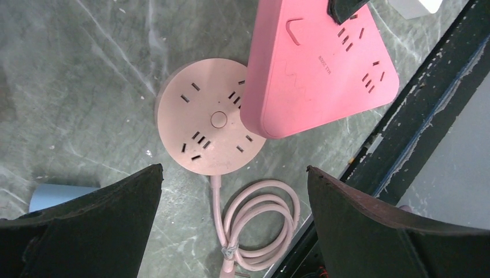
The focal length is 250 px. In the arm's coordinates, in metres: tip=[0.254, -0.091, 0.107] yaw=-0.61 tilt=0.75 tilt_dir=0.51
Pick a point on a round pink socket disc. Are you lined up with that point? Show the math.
Round pink socket disc: at (210, 143)
Spot straight below the gripper: (206, 143)
Error right in the picture ≈ 0.003 m
Error up in the picture ≈ 0.000 m
Picture right, in the arm's axes = (cos(yaw), sin(yaw)) = (cos(-0.61), sin(-0.61)) = (0.820, -0.573)
Picture up, in the arm's axes = (-sin(yaw), cos(yaw)) = (0.573, 0.820)
Move = error right × picture right + error up × picture up = 0.003 × (0.820, -0.573) + 0.000 × (0.573, 0.820) = (0.002, -0.002) m
Target = tip + move = (0.254, -0.091) + (0.002, -0.002) = (0.256, -0.093) m
Length of the move = √(0.002² + (-0.002)²) = 0.003 m
Lined up (within 0.02 m)? 0.003 < 0.02, so yes
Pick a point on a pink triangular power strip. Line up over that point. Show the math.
Pink triangular power strip: at (322, 76)
Spot straight below the gripper: (206, 143)
Error right in the picture ≈ 0.066 m
Error up in the picture ≈ 0.055 m
Picture right, in the arm's axes = (cos(yaw), sin(yaw)) = (cos(-0.61), sin(-0.61)) = (0.820, -0.573)
Picture up, in the arm's axes = (-sin(yaw), cos(yaw)) = (0.573, 0.820)
Move = error right × picture right + error up × picture up = 0.066 × (0.820, -0.573) + 0.055 × (0.573, 0.820) = (0.086, 0.007) m
Target = tip + move = (0.254, -0.091) + (0.086, 0.007) = (0.340, -0.084) m
Length of the move = √(0.086² + 0.007²) = 0.086 m
Lined up already (within 0.02 m)? 0.086 ≥ 0.02, so no
